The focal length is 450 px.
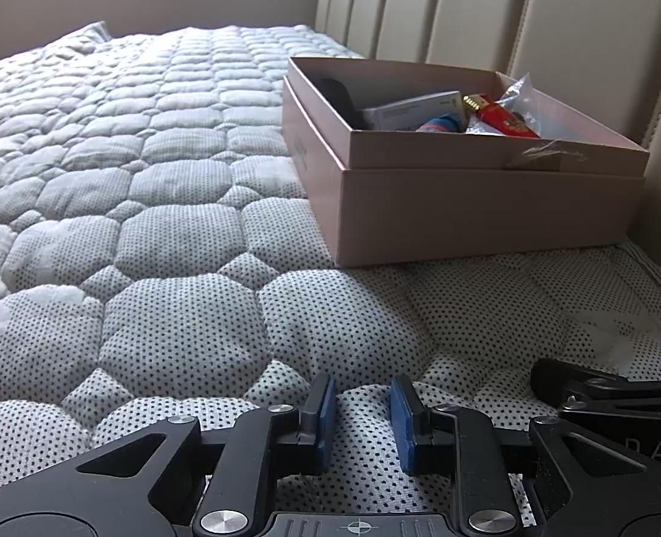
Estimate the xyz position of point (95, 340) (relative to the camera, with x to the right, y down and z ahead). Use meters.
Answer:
(-0.098, 0.029, 0.170)

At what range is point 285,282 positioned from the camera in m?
0.21

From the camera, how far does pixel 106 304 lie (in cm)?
19.0

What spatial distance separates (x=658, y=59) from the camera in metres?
0.22

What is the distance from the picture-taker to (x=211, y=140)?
347mm

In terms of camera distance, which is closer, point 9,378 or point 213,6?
point 9,378

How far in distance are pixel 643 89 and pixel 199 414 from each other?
33.1 centimetres

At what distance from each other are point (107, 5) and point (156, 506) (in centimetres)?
216.9

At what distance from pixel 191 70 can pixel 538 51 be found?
0.48m

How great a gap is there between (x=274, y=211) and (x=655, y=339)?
0.720ft

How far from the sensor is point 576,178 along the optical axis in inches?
8.61

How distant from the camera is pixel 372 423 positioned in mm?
145

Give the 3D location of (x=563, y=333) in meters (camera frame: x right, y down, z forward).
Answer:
(0.108, 0.030, 0.189)

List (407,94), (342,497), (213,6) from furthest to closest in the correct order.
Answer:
1. (213,6)
2. (407,94)
3. (342,497)

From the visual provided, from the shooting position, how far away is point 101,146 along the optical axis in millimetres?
332

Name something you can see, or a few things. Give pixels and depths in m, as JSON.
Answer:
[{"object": "white carton", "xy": [411, 113], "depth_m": 0.314}, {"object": "headboard", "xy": [660, 31], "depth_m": 0.216}, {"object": "quilted mattress", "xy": [126, 171], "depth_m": 0.300}, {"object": "red packet", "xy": [502, 118], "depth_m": 0.284}]

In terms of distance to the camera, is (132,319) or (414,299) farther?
(414,299)

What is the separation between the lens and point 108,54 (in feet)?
2.54
